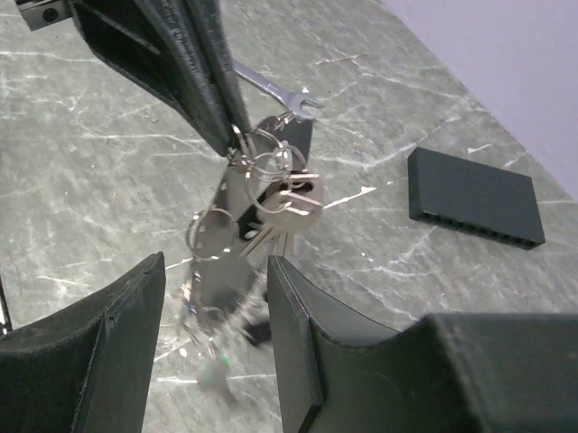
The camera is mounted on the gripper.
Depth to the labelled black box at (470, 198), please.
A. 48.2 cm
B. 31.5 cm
A. 48.2 cm
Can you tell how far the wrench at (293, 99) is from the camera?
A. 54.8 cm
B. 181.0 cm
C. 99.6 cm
A. 54.8 cm
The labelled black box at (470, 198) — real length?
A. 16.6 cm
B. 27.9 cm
A. 16.6 cm
